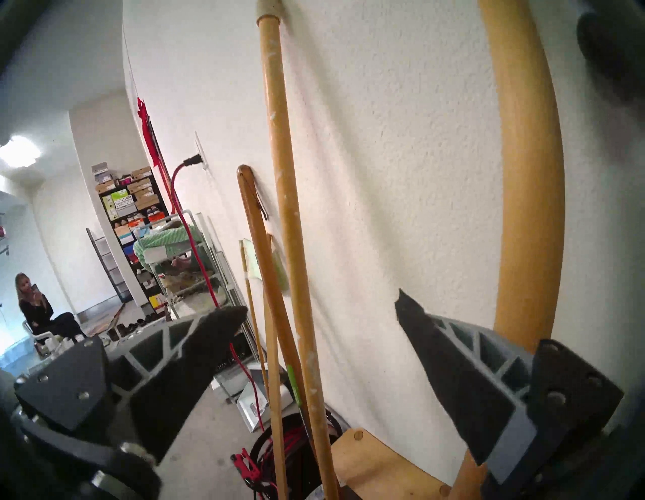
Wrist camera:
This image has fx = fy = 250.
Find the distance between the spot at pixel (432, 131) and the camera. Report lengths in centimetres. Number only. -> 20
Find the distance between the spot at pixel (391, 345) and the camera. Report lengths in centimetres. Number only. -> 37
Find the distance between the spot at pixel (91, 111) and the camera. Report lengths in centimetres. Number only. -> 269
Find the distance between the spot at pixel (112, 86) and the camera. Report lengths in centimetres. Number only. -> 270
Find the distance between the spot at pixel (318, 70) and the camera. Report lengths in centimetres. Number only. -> 26
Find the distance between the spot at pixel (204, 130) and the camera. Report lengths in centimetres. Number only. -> 65
